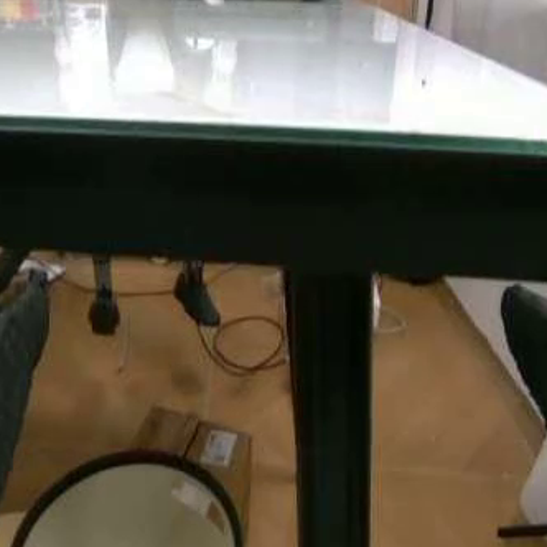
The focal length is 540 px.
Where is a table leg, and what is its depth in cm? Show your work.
Location: (331, 452)
Opposite edges: (297, 459), (369, 459)
Apparent size = 369 - 297 = 72 px
Actual size ~ 4.3 cm
Distance = focal length * actual size / apparent size = 540 * 4.3 / 72 = 32.2 cm
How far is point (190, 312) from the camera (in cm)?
137.3
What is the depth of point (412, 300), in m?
1.83
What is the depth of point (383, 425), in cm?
134.4
